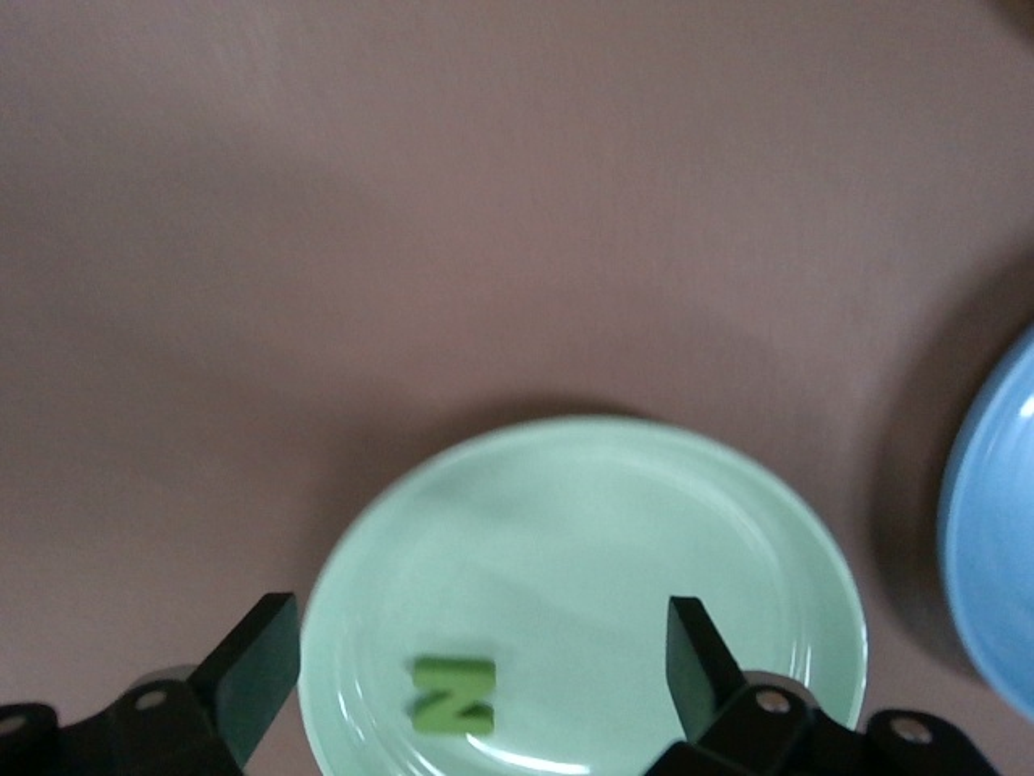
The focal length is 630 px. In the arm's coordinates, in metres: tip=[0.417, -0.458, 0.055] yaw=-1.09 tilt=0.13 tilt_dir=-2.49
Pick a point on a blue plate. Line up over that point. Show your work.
Blue plate: pixel (989, 477)
Going straight down, the gripper lands at: (489, 531)
Gap right in the picture ≈ 0.177 m
Gap up in the picture ≈ 0.016 m
Picture right, in the arm's axes = (cos(yaw), sin(yaw)) = (cos(-1.09), sin(-1.09)) = (0.462, -0.887)
Picture up, in the arm's axes = (-sin(yaw), cos(yaw)) = (0.887, 0.462)
Move = gap right * picture right + gap up * picture up = 0.177 * (0.462, -0.887) + 0.016 * (0.887, 0.462) = (0.096, -0.150) m
New position = tip + move = (0.417, -0.458) + (0.096, -0.150) = (0.513, -0.608) m
Distance to move = sqrt(0.096^2 + (-0.150)^2) = 0.178 m
Lined up before moving (within 0.02 m)? 0.178 >= 0.02, so no
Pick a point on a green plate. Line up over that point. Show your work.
Green plate: pixel (533, 550)
Going straight down, the gripper lands at: (489, 531)
Gap right in the picture ≈ 0.016 m
Gap up in the picture ≈ -0.008 m
Picture right, in the arm's axes = (cos(yaw), sin(yaw)) = (cos(-1.09), sin(-1.09)) = (0.462, -0.887)
Picture up, in the arm's axes = (-sin(yaw), cos(yaw)) = (0.887, 0.462)
Move = gap right * picture right + gap up * picture up = 0.016 * (0.462, -0.887) + (-0.008) * (0.887, 0.462) = (0.000, -0.018) m
New position = tip + move = (0.417, -0.458) + (0.000, -0.018) = (0.417, -0.476) m
Distance to move = sqrt(0.000^2 + (-0.018)^2) = 0.018 m
Lined up before moving (within 0.02 m)? 0.018 < 0.02, so yes
